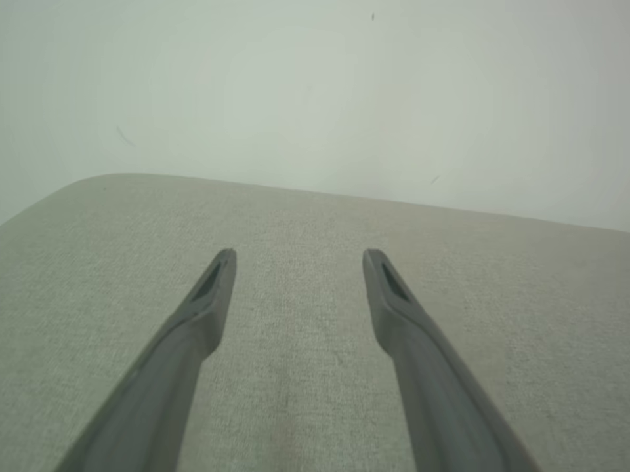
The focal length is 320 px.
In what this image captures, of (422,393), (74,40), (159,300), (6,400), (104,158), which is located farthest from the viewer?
(104,158)

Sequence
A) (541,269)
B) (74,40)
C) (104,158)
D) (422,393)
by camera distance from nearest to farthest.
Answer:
1. (422,393)
2. (541,269)
3. (74,40)
4. (104,158)

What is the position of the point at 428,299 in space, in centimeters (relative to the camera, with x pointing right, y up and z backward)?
(9.3, -5.3, -27.4)

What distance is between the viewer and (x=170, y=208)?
35.3cm

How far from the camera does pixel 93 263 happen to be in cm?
26.1

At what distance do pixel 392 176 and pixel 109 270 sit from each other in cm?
48.8

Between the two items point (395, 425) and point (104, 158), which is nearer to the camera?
point (395, 425)

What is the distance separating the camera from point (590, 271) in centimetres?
36.0

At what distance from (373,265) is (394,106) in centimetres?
50.7

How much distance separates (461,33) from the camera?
0.487 meters

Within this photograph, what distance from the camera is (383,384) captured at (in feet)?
0.685

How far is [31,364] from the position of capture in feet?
0.601

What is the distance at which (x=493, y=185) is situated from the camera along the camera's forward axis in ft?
2.065

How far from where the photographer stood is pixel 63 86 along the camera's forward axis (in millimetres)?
470

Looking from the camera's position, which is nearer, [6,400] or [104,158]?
[6,400]

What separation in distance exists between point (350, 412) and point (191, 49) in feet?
1.698

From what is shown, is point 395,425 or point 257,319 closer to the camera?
point 395,425

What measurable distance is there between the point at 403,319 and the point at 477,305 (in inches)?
9.27

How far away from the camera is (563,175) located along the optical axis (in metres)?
0.629

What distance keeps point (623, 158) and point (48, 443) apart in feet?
2.956

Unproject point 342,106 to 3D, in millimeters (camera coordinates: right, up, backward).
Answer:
(45, 215, -527)

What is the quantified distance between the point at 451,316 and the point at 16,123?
27.71 inches

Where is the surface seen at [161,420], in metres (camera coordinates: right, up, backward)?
(-0.029, -0.035, -0.060)
